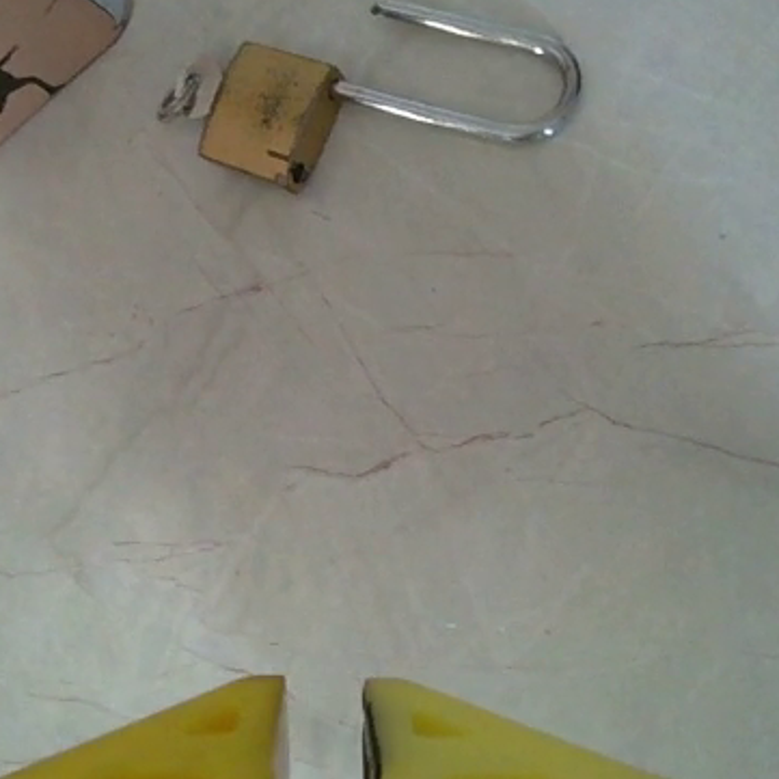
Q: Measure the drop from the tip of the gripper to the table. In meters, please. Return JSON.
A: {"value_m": 0.09}
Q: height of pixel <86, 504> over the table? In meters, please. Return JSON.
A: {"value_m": 0.00}
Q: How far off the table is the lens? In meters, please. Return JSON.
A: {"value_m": 0.18}
